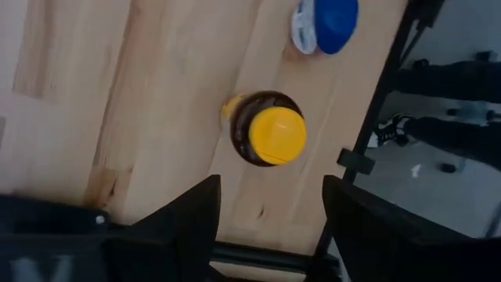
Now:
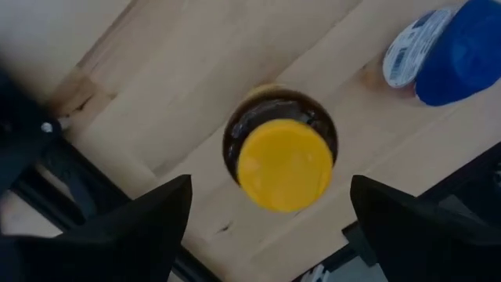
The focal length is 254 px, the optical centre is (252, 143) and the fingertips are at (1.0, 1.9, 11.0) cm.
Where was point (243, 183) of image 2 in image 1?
[263, 156]
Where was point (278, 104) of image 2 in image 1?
[252, 105]
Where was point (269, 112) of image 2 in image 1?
[250, 113]
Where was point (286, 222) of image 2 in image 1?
[298, 180]
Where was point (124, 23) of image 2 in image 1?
[111, 116]
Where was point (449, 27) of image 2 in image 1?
[316, 7]
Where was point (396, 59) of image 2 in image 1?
[300, 37]
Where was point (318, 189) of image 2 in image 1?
[304, 138]
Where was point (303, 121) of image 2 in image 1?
[271, 105]
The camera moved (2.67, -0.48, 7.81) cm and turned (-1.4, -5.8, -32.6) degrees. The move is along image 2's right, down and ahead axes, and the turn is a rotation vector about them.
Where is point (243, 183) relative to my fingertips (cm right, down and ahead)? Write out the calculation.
Same point in image 1: (263, 156)
Lens distortion: small
With the camera's turn undone = (263, 156) rotated by (1.4, 5.8, 32.6) degrees = (280, 161)
Shift in x = 280 - 243 = 37 px
Pixels from centre = 280 - 252 = 28 px
Depth = (focal length * move right - pixels from centre * move ahead) / shift = (254 * 2.67 - 28 * 7.81) / 37 = (678.18 - 218.68) / 37 = 459.5 / 37 = 12.4 cm
Right of the camera = (x - centre x) * depth / focal length = (243 - 252) * 12.4 / 254 = -0.4 cm
Down from the camera = (y - centre y) * depth / focal length = (183 - 143) * 12.4 / 254 = 2.0 cm
Offset = (right, down, depth) - fingertips = (-0.4, 2.0, 12.4) - (1.0, 1.9, 11.0) = (-1.4, 0.1, 1.4) cm
Is that point where the fingertips would close? maybe
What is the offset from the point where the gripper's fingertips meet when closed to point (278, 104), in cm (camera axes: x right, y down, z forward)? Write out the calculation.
Same point in image 1: (252, 105)
Lens distortion: small
With the camera's turn undone = (252, 105) rotated by (1.4, 5.8, 32.6) degrees = (299, 112)
Shift in x = 299 - 278 = 21 px
Pixels from centre = 299 - 252 = 47 px
Depth = (focal length * move right - pixels from centre * move ahead) / shift = (254 * 2.67 - 47 * 7.81) / 21 = (678.18 - 367.07) / 21 = 311.11 / 21 = 14.8 cm
Right of the camera = (x - centre x) * depth / focal length = (278 - 252) * 14.8 / 254 = 1.5 cm
Down from the camera = (y - centre y) * depth / focal length = (104 - 143) * 14.8 / 254 = -2.3 cm
Offset = (right, down, depth) - fingertips = (1.5, -2.3, 14.8) - (1.0, 1.9, 11.0) = (0.5, -4.2, 3.8) cm
Is that point where the fingertips would close? no
